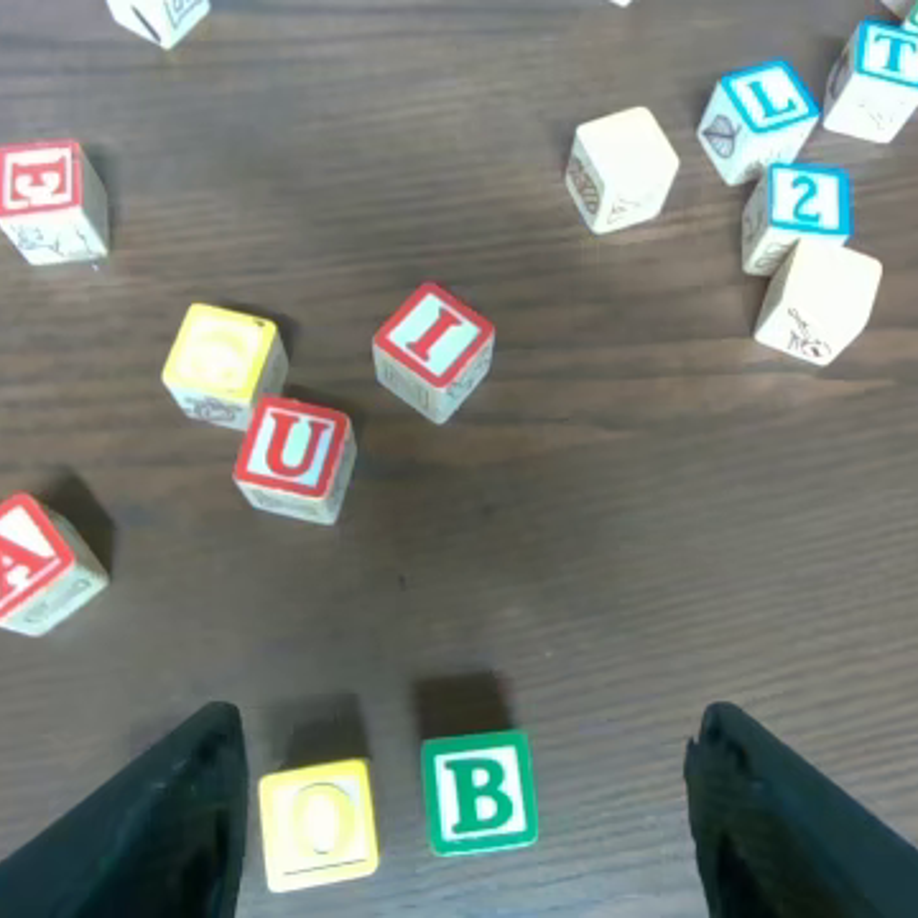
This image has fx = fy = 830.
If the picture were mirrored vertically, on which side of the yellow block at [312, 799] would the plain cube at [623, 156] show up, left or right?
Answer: Right
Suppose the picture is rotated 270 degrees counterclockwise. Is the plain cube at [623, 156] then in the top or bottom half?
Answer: Bottom
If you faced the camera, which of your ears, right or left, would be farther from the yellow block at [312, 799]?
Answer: Left
